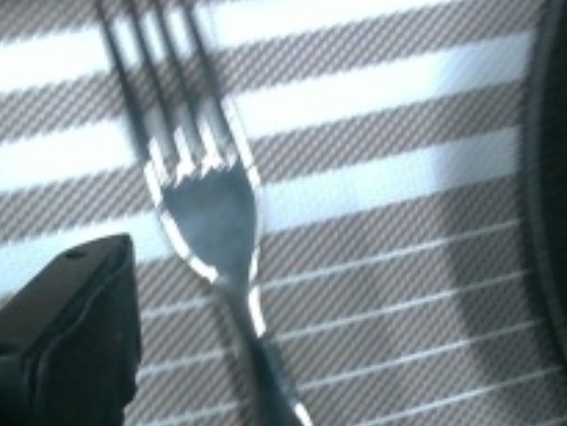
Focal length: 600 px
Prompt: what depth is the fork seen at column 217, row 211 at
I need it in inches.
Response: 5.6 in, roughly.

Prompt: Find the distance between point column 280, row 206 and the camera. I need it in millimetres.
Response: About 144 mm.

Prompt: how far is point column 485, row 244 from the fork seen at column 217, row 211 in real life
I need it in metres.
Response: ~0.067 m

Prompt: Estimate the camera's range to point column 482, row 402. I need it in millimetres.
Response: Maybe 146 mm.

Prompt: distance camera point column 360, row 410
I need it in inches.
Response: I'd estimate 5.7 in.

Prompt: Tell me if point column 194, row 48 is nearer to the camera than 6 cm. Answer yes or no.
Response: no

